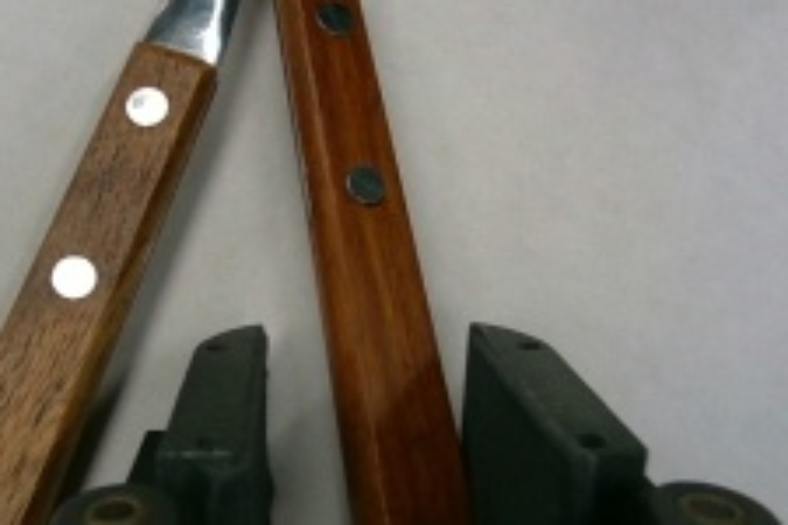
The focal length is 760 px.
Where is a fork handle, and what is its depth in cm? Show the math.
Position in the image: (43, 372)
Endpoints: (4, 328), (100, 371)
Size in pixels = √((100 − 4)² + (371 − 328)²) = 105 px
Real size ≈ 1.4 cm
Distance = focal length × real size / size in pixels = 760 × 1.4 / 105 = 10.1 cm
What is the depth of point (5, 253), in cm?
11.6
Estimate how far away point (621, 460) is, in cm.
6.7
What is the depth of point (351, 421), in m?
0.101
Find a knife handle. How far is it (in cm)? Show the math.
Position in the image: (376, 351)
Endpoints: (320, 288), (419, 268)
Size in pixels = √((419 − 320)² + (288 − 268)²) = 101 px
Real size ≈ 1.4 cm
Distance = focal length × real size / size in pixels = 760 × 1.4 / 101 = 10.5 cm
